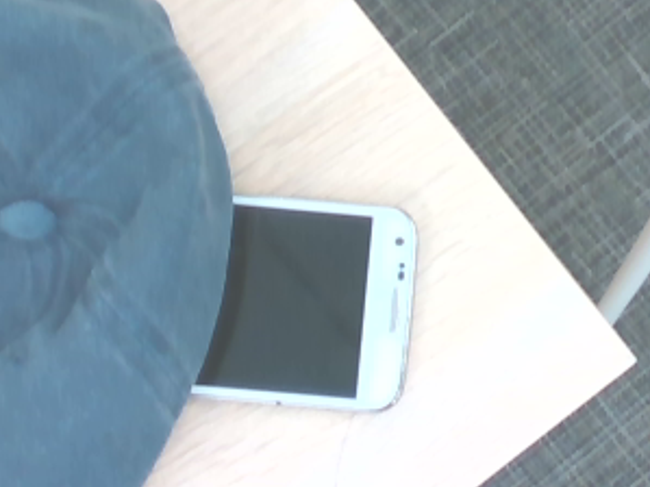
Looking at this photo, what's the depth of the phone at 305,301?
=> Maybe 431 millimeters.
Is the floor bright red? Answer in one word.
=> No
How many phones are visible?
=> There is one phone visible.
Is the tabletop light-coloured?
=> Yes, the tabletop is a pale wood colour.
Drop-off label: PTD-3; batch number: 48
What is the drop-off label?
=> The drop-off label is PTD-3.
